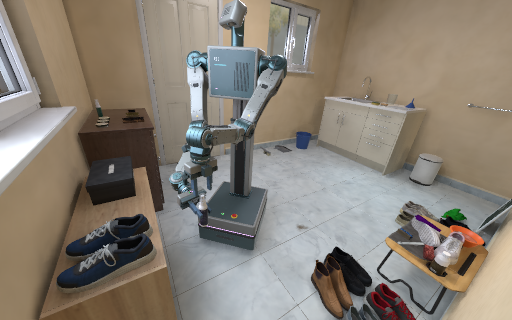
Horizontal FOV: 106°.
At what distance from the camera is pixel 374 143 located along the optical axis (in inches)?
108.73

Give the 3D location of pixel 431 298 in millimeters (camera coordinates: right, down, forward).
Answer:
(1119, 883, 1229)

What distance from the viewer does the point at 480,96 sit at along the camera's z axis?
88.04 inches

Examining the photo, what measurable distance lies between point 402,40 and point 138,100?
362.8 centimetres

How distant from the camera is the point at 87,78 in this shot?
1.896 metres

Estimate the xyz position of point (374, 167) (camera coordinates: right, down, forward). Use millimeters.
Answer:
(1773, 112, 2884)

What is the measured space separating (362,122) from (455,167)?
4.150 ft

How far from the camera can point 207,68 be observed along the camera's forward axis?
1.105 meters

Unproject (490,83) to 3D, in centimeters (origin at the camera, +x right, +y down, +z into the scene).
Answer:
(262.5, -85.6, 215.8)

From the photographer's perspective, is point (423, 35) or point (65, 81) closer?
point (65, 81)

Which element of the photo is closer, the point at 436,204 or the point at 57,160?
the point at 57,160

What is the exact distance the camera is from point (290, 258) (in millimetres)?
1428

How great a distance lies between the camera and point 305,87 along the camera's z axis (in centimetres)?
340.2

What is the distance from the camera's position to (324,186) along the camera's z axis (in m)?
2.381

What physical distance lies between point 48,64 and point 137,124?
1.848 ft

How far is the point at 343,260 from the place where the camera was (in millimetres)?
1365

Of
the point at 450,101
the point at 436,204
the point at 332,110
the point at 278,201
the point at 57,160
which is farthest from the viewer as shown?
the point at 332,110

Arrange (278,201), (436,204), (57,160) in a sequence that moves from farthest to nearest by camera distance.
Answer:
(436,204)
(278,201)
(57,160)

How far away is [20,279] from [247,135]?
86.1cm

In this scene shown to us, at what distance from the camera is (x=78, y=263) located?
0.650 metres

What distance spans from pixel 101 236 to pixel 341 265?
1.354 m

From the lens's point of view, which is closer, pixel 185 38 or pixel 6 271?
pixel 6 271

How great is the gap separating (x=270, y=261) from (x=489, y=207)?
8.788 feet
